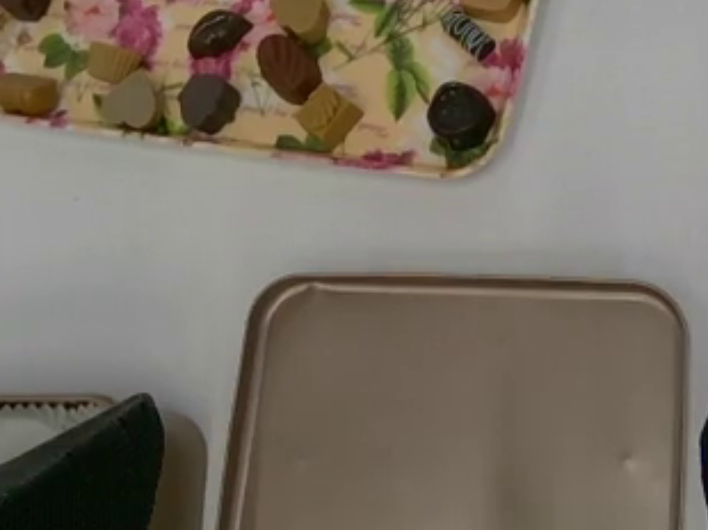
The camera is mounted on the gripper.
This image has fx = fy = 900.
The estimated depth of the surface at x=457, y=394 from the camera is 0.357 meters.
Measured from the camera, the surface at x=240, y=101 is 0.433 meters away.
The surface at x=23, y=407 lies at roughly 0.399 meters from the camera.
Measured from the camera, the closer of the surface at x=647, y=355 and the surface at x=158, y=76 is the surface at x=647, y=355.
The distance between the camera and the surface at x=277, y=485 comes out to 0.374 meters.
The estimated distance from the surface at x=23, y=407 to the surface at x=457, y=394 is 0.189 meters.
